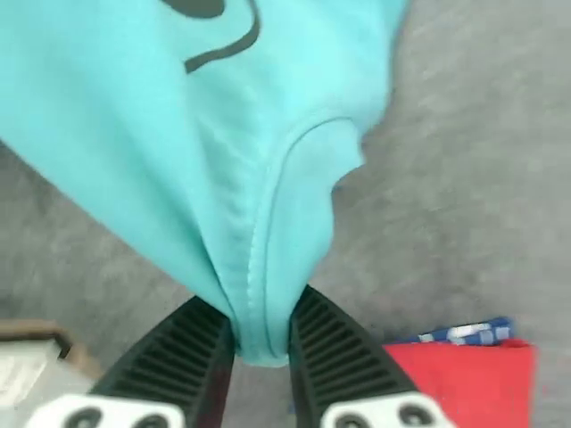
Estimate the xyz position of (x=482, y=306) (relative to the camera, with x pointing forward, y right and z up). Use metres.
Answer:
(0.319, 0.156, -0.075)

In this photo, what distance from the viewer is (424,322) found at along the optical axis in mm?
312

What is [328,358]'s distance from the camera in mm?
93

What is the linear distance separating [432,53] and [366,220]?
11.5 centimetres

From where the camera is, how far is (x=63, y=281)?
247 millimetres

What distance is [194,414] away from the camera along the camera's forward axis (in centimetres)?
7.6

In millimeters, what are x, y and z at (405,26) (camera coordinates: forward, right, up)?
(252, 76, 115)

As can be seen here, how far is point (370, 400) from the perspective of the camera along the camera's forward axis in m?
0.08

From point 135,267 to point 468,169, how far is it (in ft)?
0.77

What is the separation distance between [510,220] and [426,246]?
0.229ft

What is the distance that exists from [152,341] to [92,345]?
0.650 ft

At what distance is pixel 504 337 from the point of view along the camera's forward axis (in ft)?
1.01

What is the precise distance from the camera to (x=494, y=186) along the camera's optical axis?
0.29m

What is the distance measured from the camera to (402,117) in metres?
0.27

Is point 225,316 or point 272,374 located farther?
point 272,374

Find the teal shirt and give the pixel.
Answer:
[170,134]

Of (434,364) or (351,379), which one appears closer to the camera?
(351,379)

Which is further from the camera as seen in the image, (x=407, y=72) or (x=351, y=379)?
(x=407, y=72)
